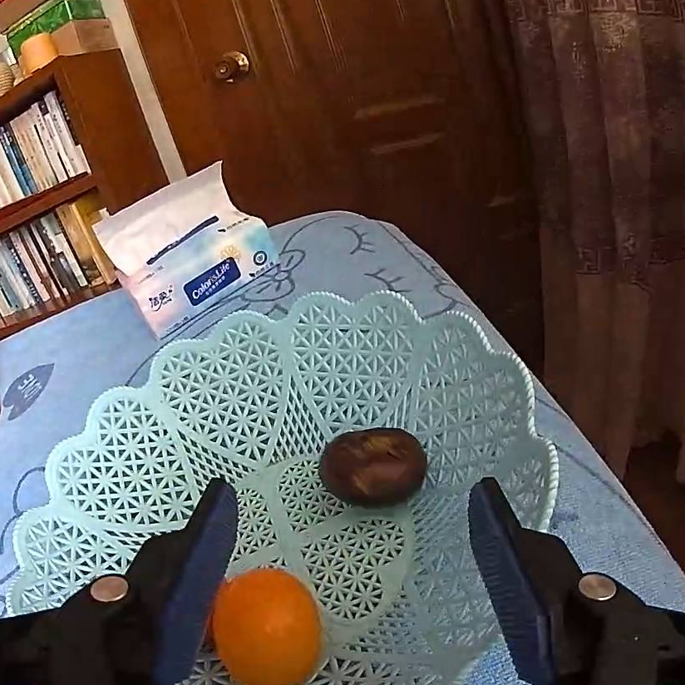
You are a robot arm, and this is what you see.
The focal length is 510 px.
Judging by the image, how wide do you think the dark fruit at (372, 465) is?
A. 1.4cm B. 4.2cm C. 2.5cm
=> B
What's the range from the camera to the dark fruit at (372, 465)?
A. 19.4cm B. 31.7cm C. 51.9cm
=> A
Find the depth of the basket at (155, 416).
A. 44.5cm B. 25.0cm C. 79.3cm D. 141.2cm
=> B
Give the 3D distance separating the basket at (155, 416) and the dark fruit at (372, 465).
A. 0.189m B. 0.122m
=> B
